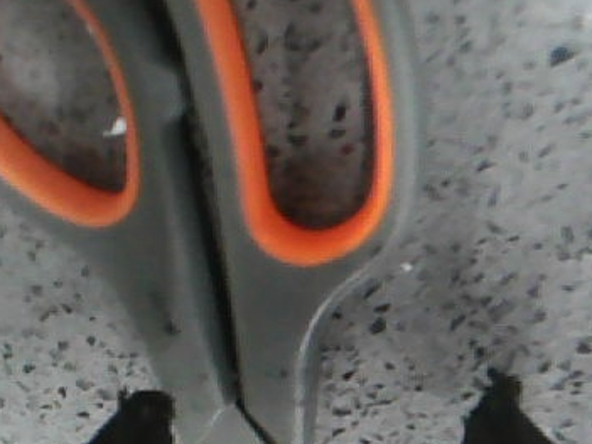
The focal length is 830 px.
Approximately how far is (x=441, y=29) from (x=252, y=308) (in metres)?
0.052

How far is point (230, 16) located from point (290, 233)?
0.034 meters

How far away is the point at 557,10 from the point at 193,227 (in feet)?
0.209

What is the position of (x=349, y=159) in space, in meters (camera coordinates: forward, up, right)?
(0.133, 0.010, 0.009)

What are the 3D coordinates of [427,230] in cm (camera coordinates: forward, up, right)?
(13.5, -0.1, 2.1)

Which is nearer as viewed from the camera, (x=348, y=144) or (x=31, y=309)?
(x=348, y=144)

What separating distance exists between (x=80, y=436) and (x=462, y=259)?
0.081m

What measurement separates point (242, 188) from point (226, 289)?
0.062ft

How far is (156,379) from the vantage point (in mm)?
155

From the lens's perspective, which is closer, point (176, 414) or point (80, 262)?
point (176, 414)

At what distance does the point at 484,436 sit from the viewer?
104mm

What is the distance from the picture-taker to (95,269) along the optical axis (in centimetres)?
14.1

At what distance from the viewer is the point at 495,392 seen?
0.143m

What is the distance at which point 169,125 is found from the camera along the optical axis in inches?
4.97

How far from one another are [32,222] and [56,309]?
0.019 m

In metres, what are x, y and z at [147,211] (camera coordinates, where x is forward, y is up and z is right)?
(0.131, 0.002, -0.023)

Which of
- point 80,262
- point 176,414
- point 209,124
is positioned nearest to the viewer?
point 176,414

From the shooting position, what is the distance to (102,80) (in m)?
0.137

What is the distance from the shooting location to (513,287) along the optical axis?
0.443 feet

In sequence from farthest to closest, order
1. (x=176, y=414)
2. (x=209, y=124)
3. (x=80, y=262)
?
(x=80, y=262)
(x=209, y=124)
(x=176, y=414)

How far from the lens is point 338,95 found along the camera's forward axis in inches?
5.13

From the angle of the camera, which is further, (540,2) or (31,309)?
(31,309)

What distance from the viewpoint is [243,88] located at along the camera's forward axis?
0.410 feet
